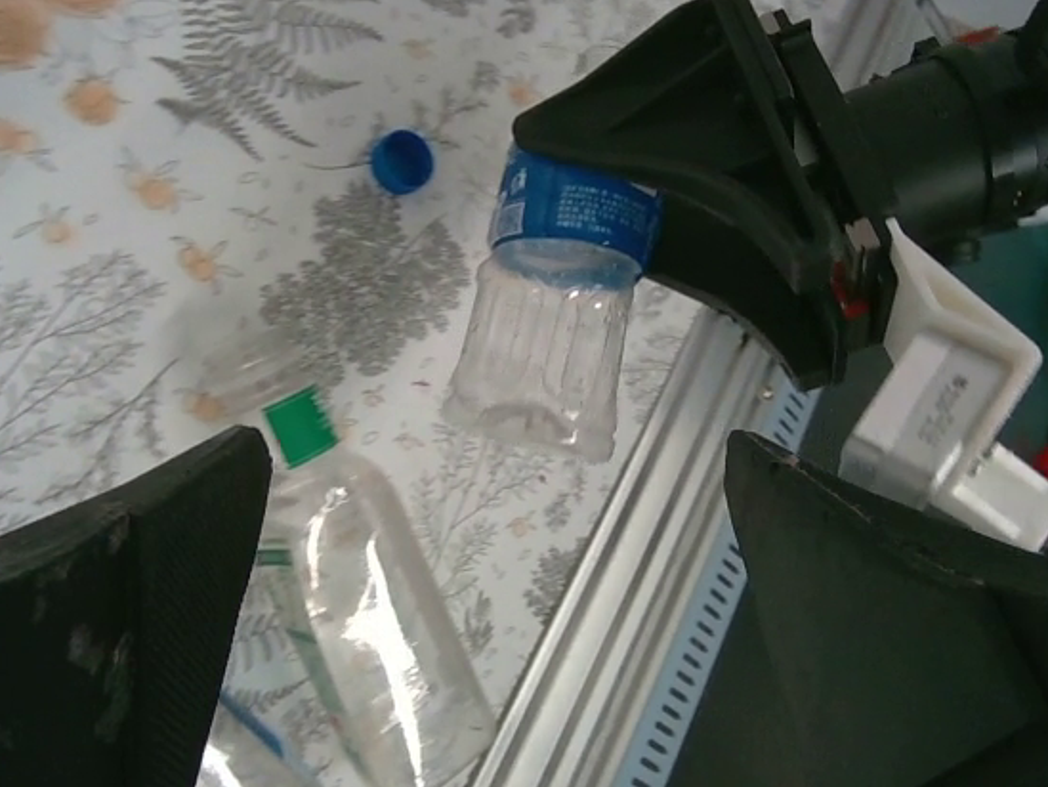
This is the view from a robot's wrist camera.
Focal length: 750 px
the dark blue label at pixel (552,199) observed depth	26 cm
true width of the bottle at pixel (573,232)	5 cm
real length of the bottle at pixel (573,232)	10 cm
